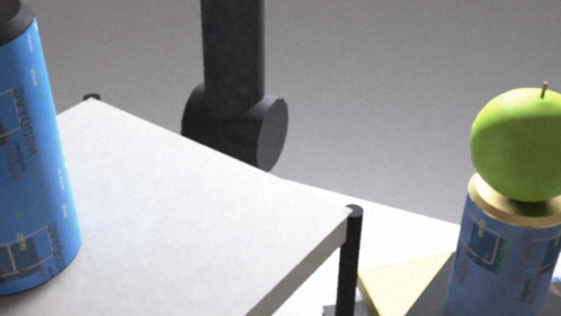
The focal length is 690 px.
What's the camera depth reading for the spot at pixel x=46, y=62 (inches)? Answer: 91.4
What's the camera depth reading for the spot at pixel x=302, y=233 (inches)? Answer: 13.4
What's the camera depth reading for the spot at pixel x=128, y=188 (inches)? Answer: 14.6
What's the camera depth reading for the spot at pixel x=408, y=217 (inches)? Answer: 27.5
What's the camera depth reading for the spot at pixel x=285, y=228 (inches)? Answer: 13.6
What's the camera depth reading for the spot at pixel x=505, y=296 (inches)? Answer: 18.2
how far the spot at pixel x=505, y=296 from the spot at pixel x=128, y=188
Use inches. Answer: 10.3
Camera distance of the spot at pixel x=425, y=299 (inches)? Answer: 21.1
